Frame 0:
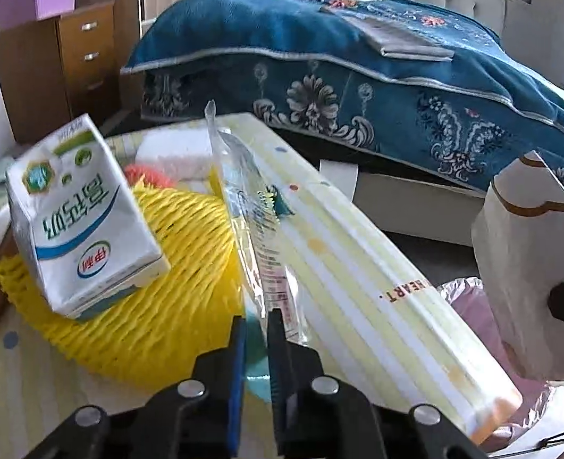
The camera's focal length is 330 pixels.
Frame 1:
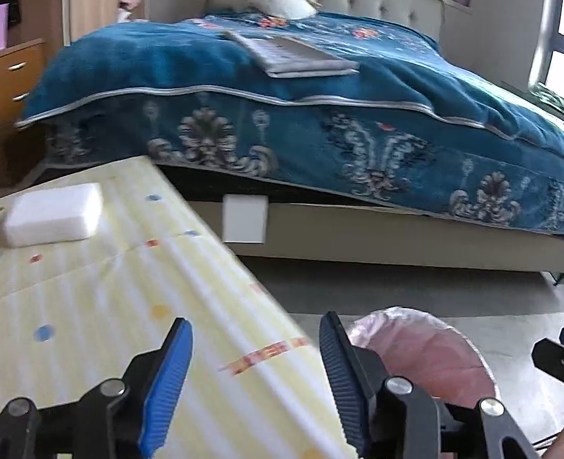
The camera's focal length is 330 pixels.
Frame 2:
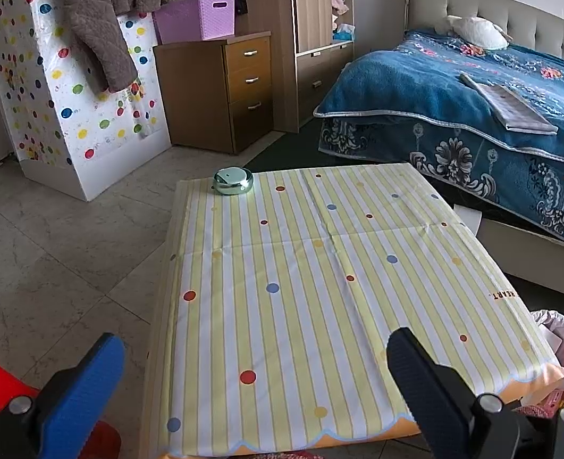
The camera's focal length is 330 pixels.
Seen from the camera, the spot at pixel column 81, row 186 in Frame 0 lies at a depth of 16 centimetres.
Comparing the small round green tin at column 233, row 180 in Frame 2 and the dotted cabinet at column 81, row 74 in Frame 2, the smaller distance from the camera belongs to the small round green tin.
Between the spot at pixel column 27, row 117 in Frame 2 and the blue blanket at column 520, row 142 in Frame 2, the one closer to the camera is the blue blanket at column 520, row 142 in Frame 2.
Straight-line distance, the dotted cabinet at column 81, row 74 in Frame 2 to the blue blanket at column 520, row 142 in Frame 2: 154 centimetres.
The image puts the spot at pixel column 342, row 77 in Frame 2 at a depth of 66 centimetres.
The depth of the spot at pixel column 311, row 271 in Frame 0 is 25 centimetres.
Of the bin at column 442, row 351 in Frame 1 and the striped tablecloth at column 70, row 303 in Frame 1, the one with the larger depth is the bin.
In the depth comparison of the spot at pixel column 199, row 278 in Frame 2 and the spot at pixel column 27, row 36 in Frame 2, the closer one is the spot at pixel column 199, row 278 in Frame 2.
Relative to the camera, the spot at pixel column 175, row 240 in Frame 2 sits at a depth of 46 centimetres.
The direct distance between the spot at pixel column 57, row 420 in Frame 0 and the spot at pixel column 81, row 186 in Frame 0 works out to 14 centimetres.
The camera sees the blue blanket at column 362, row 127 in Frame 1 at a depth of 52 centimetres.
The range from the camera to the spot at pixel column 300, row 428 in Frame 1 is 18 centimetres.
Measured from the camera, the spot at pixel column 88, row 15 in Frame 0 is 97 centimetres away.
